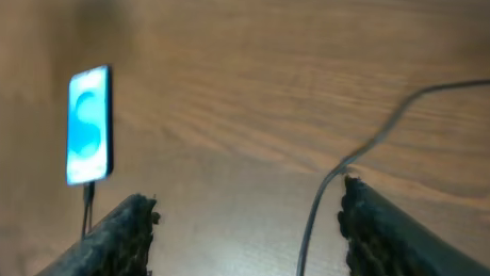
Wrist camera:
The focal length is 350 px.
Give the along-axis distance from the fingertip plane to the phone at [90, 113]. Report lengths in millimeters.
about 356 mm
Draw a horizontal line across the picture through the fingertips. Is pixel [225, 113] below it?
no
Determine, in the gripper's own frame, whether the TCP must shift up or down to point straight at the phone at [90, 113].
down
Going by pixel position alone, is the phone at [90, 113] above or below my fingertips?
above
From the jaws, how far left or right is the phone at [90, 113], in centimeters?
left by 20.7 cm
